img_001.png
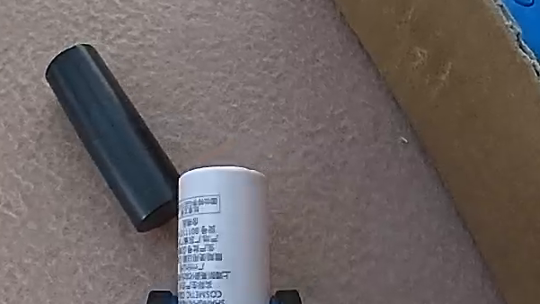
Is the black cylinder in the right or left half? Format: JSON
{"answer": "left"}
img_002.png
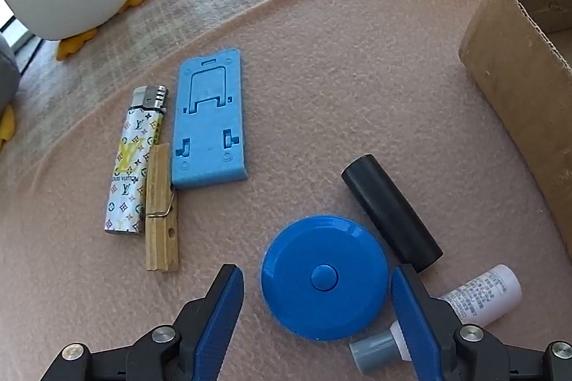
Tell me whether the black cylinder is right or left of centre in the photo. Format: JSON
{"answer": "right"}
